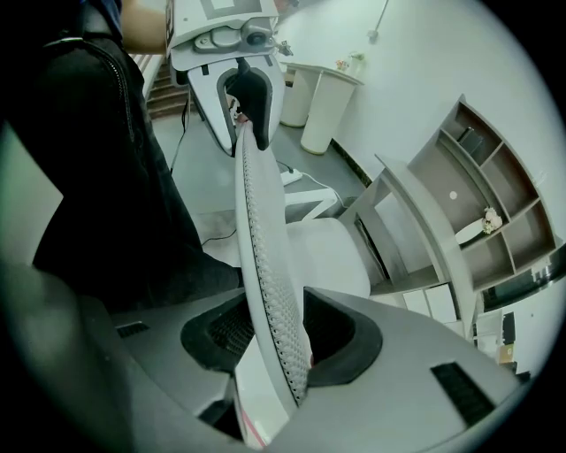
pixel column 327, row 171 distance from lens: 43 inches
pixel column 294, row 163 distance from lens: 42 inches
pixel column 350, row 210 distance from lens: 35 inches
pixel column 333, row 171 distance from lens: 44 inches
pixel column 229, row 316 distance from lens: 3 inches
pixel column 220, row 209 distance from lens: 28 inches
